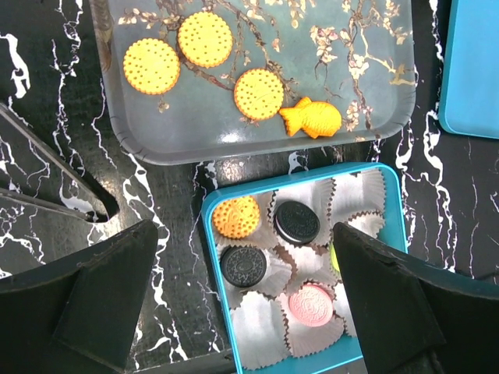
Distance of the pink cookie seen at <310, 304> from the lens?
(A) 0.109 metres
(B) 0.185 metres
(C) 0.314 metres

(C) 0.314 metres

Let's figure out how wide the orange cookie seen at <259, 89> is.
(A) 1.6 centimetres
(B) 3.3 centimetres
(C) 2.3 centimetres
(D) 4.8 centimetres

(D) 4.8 centimetres

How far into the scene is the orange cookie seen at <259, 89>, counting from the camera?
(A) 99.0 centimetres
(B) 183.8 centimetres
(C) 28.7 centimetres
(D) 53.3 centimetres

(C) 28.7 centimetres

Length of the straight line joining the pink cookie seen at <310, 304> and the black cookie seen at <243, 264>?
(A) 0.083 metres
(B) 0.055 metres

(A) 0.083 metres

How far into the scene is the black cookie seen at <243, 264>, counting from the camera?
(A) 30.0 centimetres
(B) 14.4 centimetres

(A) 30.0 centimetres

